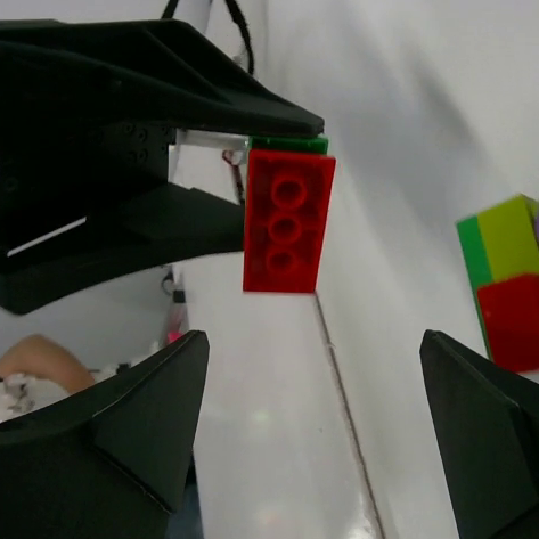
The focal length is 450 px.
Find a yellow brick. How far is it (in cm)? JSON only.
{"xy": [507, 222], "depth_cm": 16.6}
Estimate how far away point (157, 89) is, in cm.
15.0
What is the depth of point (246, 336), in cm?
57.0
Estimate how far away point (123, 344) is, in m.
1.735
